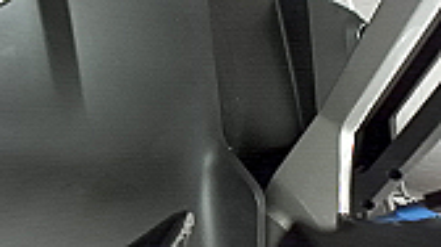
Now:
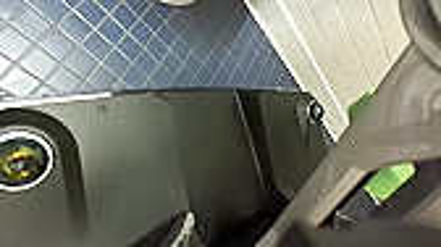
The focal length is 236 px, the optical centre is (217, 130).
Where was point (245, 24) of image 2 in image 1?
out of view
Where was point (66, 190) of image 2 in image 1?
[46, 38]
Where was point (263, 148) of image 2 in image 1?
[305, 67]
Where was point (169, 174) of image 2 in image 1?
[196, 63]
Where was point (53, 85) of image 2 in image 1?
out of view
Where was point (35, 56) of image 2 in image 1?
out of view
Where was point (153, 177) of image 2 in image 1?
[176, 60]
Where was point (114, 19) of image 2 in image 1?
out of view
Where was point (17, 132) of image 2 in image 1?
out of view
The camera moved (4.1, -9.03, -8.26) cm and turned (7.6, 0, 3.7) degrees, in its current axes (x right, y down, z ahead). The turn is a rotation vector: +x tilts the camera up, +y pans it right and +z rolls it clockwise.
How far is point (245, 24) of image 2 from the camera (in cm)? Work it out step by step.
Match in image 1: out of view, so can't triangulate
Depth: about 80.9 cm
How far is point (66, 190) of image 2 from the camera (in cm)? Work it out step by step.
Match in image 1: (46, 38)
Lens distortion: small
With the camera's turn undone = (46, 38) rotated by (-7.6, 0, -3.7) degrees = (48, 83)
Disparity in y = 83 - 190 = -107 px
Pixels from centre = 83 - 130 = -47 px
Depth = (focal length * move down - pixels from centre * move ahead) / disparity = (236 * (-9.03) - (-47) * (-8.26)) / (-107) = (-2131.08 - 388.22) / (-107) = -2519.3 / (-107) = 23.5 cm
